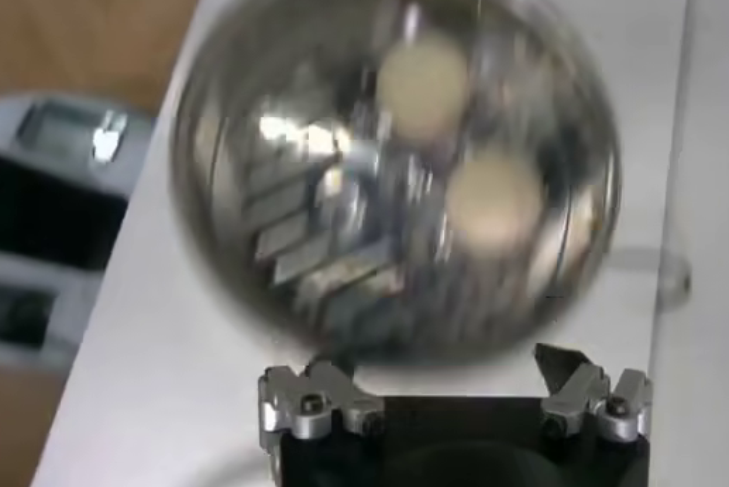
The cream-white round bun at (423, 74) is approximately 7.3 centimeters in width.
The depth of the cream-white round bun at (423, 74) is 36.5 centimeters.
